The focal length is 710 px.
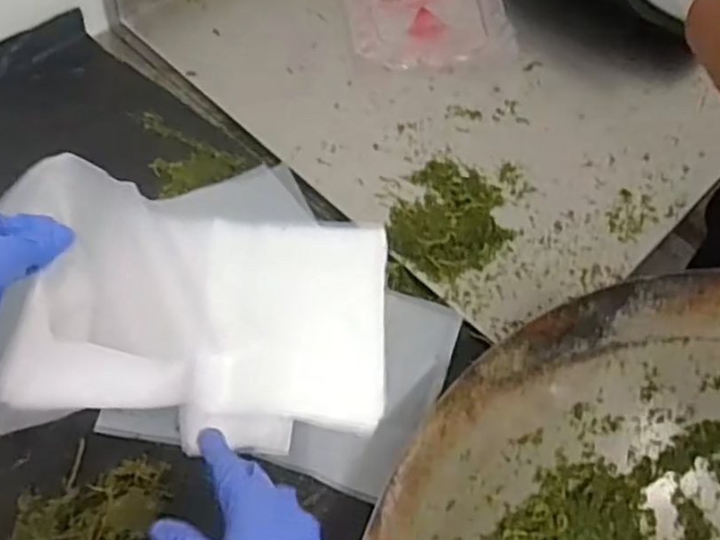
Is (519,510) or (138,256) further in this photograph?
(519,510)

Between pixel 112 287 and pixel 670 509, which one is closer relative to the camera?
pixel 112 287

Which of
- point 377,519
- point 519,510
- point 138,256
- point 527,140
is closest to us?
point 377,519

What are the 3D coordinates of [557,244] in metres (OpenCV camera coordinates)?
(0.211, -0.028, 0.766)

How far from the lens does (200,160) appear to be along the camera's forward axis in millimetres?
808

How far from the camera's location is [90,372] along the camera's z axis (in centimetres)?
63.1

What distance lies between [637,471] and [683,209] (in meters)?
0.293

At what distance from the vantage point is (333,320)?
0.690 meters

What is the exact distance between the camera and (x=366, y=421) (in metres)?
0.638

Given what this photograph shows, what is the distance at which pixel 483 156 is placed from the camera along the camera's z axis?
2.693 ft

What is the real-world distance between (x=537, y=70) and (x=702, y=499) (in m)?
0.539

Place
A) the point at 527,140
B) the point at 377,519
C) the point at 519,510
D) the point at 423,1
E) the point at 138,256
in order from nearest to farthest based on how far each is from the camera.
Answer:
the point at 377,519, the point at 138,256, the point at 519,510, the point at 527,140, the point at 423,1

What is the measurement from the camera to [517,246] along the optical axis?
757mm

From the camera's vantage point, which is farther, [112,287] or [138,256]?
[138,256]

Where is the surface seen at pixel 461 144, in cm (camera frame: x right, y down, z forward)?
(11.8, -14.7, 82.7)

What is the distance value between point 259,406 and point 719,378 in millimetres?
475

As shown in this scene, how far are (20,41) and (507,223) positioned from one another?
0.628 m

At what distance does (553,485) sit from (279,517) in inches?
14.13

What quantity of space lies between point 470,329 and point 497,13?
465 millimetres

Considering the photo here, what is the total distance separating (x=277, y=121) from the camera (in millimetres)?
830

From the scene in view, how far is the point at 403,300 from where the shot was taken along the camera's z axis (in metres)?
0.711

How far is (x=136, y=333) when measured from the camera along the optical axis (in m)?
0.555

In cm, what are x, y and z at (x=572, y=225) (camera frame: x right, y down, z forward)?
(23.2, -4.9, 78.3)
